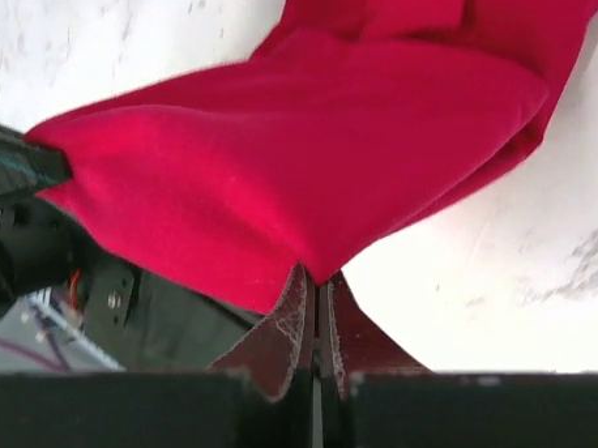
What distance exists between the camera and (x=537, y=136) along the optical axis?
249 millimetres

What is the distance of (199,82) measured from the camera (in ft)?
0.761

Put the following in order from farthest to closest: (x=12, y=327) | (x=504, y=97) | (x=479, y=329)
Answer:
(x=12, y=327) → (x=479, y=329) → (x=504, y=97)

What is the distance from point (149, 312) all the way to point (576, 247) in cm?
34.2

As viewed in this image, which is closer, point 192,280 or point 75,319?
point 192,280

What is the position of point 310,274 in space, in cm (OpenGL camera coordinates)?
(0.3, -1.3, -13.6)

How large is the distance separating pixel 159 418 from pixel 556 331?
0.297m

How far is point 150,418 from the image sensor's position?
3.3 cm

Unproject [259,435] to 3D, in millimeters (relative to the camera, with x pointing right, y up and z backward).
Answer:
(-3, -17, -43)

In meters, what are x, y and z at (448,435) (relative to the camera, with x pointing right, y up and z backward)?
(0.009, -0.013, -0.031)

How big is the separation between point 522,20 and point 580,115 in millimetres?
58

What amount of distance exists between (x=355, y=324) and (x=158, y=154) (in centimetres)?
11.3

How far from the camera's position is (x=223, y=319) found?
16.23 inches

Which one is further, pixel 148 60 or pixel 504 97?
pixel 148 60

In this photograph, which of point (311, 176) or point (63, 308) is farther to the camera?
point (63, 308)

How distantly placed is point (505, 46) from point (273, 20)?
6.19 inches

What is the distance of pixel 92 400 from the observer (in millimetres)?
34

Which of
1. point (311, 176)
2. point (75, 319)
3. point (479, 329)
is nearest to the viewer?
point (311, 176)

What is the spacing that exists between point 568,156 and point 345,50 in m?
0.133

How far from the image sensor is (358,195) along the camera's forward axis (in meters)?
0.163

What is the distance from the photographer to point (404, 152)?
187 millimetres

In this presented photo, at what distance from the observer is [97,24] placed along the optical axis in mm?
423

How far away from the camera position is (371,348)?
0.285 ft
